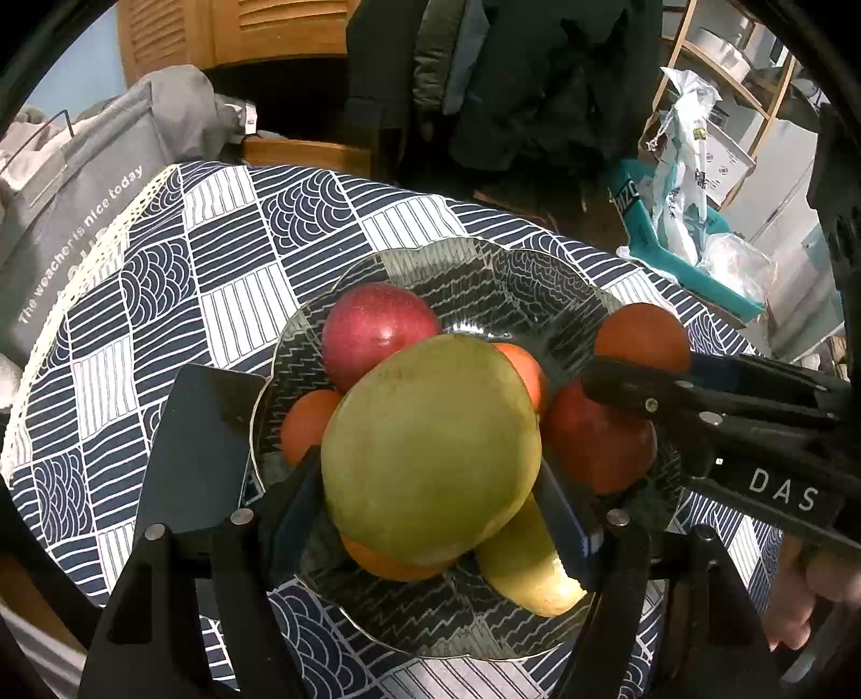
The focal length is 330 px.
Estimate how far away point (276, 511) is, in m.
0.072
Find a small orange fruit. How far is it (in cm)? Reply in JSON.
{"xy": [378, 564], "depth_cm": 12.3}
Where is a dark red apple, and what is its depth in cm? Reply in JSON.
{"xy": [375, 319], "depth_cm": 15.5}
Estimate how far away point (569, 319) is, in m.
0.222
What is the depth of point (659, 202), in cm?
39.0
